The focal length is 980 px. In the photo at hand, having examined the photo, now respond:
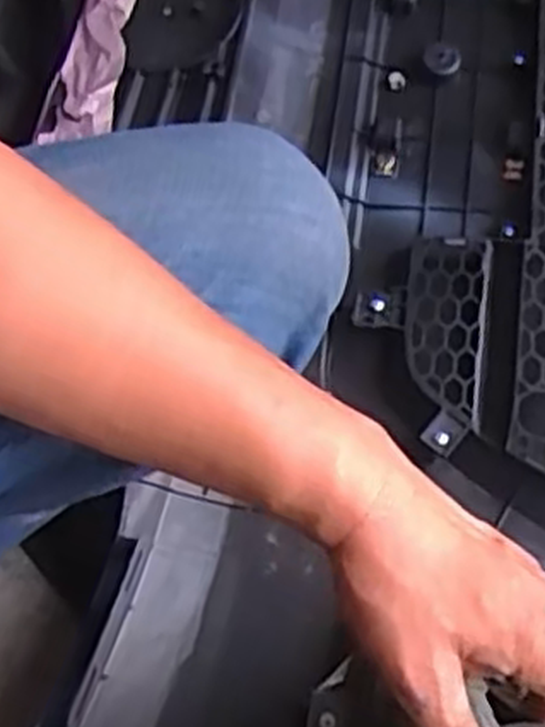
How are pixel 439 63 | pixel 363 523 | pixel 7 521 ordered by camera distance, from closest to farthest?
pixel 363 523 → pixel 7 521 → pixel 439 63

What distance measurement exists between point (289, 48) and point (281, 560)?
478 millimetres

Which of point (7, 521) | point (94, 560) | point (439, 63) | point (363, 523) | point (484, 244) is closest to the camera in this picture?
point (363, 523)

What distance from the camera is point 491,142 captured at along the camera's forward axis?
0.86 m

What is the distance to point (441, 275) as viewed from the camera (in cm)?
76.9

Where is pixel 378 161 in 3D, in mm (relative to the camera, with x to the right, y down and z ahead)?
(94, -181, 863)

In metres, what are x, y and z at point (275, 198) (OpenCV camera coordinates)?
(0.002, -0.082, 0.484)

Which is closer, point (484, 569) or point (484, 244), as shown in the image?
point (484, 569)

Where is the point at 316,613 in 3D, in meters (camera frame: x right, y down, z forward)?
(0.030, 0.169, 0.673)

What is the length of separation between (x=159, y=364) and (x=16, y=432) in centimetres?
10.7

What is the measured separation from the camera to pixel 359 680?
59.3 centimetres

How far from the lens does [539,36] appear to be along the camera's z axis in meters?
0.87

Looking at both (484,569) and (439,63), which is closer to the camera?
(484,569)

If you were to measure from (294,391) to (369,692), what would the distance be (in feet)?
0.80

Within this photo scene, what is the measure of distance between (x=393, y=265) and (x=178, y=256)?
1.200 ft

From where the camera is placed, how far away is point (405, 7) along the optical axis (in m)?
0.94

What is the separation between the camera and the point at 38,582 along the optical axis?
2.510 ft

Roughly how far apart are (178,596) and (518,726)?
255 mm

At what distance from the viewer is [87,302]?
1.309ft

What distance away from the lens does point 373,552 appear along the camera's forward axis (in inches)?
16.19

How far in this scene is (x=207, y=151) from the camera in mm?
493

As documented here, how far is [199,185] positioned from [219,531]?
295mm
